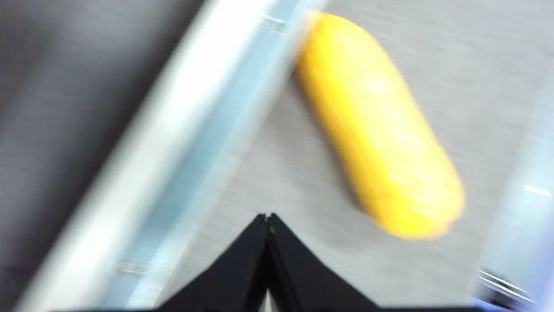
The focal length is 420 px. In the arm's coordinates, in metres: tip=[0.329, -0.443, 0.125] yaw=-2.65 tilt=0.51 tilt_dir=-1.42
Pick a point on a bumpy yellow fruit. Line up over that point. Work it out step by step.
Bumpy yellow fruit: pixel (403, 177)
Going straight down, the gripper lands at: (231, 219)
Error right in the image ≈ 0.087 m
Error up in the image ≈ 0.022 m
Image right, in the arm's axes = (cos(yaw), sin(yaw)) = (cos(-2.65), sin(-2.65)) = (-0.882, -0.472)
Image up, in the arm's axes = (-sin(yaw), cos(yaw)) = (0.472, -0.882)
Move = error right × image right + error up × image up = 0.087 × (-0.882, -0.472) + 0.022 × (0.472, -0.882) = (-0.066, -0.060) m
New position = tip + move = (0.329, -0.443) + (-0.066, -0.060) = (0.263, -0.503) m
Length of the move = √((-0.066)² + (-0.060)²) = 0.089 m
Lined up before the move (within 0.02 m)? 0.089 ≥ 0.02, so no
